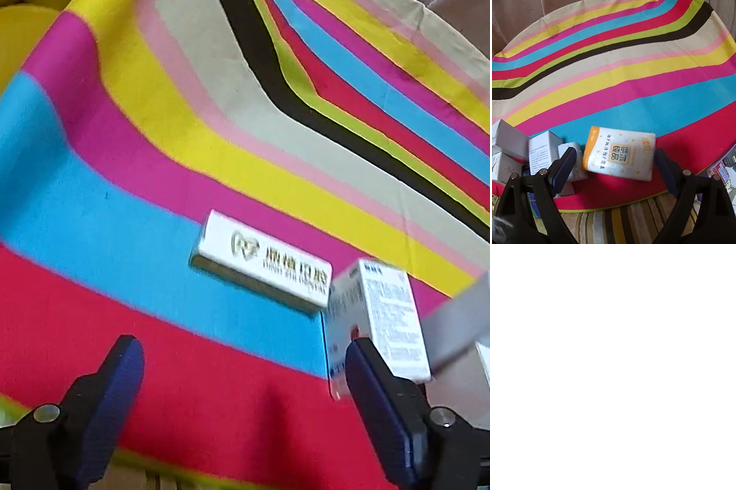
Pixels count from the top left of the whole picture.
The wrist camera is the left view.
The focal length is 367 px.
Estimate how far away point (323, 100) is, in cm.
38.3
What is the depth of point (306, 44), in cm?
40.1
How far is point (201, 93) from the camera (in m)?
0.26
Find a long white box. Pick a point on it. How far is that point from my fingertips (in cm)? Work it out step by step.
Where the fingertips would meet: pixel (243, 337), depth ≈ 13.1 cm
Long white box: pixel (262, 262), depth ≈ 19.3 cm
Forward = object depth − fingertip depth = 19.3 − 13.1 = 6.2 cm
Right of the fingertips ≈ 1.0 cm
Down from the fingertips ≈ -2.4 cm
Total distance = √(forward² + right² + down²) = √(6.2² + 1.0² + (-2.4)²) = 6.7 cm
